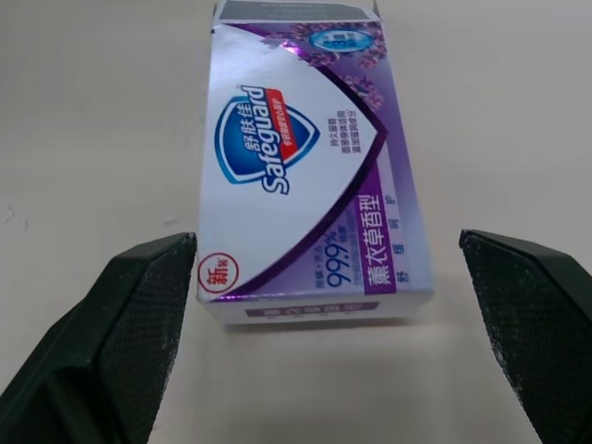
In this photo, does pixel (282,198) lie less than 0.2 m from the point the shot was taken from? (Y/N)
Y
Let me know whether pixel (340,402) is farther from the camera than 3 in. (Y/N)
Y
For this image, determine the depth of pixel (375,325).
118 mm
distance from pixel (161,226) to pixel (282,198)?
51 mm
